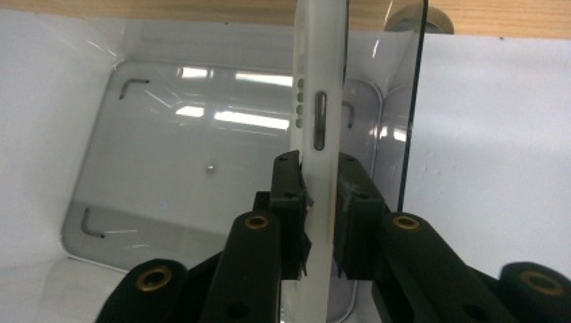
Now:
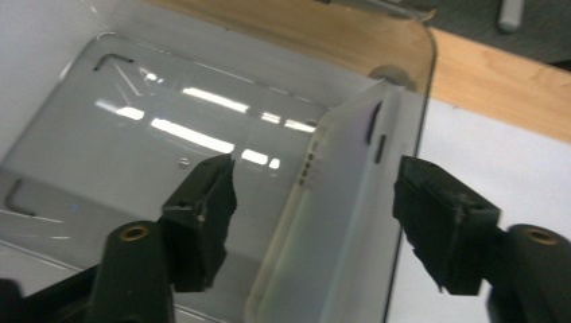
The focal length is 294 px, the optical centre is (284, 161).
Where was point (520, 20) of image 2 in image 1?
out of view
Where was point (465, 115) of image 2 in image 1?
[516, 44]
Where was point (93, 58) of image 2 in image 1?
[117, 88]
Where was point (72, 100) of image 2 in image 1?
[109, 130]
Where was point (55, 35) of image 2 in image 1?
[85, 75]
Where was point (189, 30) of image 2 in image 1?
[192, 34]
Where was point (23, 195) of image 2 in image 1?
[93, 220]
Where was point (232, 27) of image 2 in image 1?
[231, 19]
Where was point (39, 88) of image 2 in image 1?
[84, 126]
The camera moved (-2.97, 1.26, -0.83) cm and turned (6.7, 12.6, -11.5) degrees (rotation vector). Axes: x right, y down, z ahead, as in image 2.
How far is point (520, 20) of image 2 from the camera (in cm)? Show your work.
Match in image 1: out of view, so can't triangulate
Depth by eye ≈ 119.1 cm
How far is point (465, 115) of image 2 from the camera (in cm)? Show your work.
Match in image 1: (516, 44)
Lens distortion: small
Corrected for the turn = (516, 44) rotated by (-6.7, -12.6, 11.5) degrees = (433, 129)
Disparity in x = 433 − 465 = -32 px
Pixels from centre = 433 − 284 = 149 px
Depth = (focal length × move right − pixels from centre × move ahead) ÷ disparity = (294 × (-2.97) − 149 × (-0.83)) ÷ (-32) = (-873.18 − (-123.67)) ÷ (-32) = -749.51 ÷ (-32) = 23.4 cm
